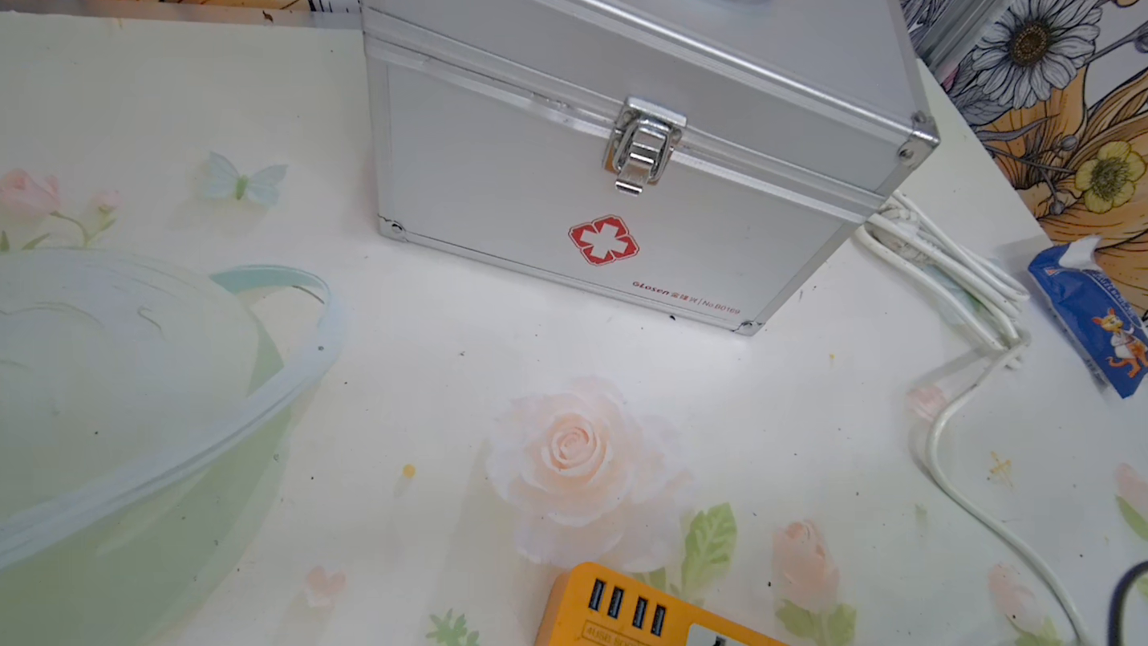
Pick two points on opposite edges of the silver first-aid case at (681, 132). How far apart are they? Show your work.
Actual span ≈ 26.1 cm
Opposite edges: (373, 132), (934, 132)
Span in pixels = 934 - 373 = 561 px
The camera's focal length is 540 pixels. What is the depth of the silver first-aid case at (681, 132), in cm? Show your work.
Distance from the camera = focal length × actual span / span in pixels = 540 × 26.1 / 561 = 25.1 cm
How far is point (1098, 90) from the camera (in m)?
0.574
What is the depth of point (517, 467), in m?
0.294
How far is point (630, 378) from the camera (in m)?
0.339
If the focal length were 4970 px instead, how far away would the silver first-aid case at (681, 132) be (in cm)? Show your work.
Distance from the camera = focal length × actual span / span in pixels = 4970 × 26.1 / 561 = 231.2 cm
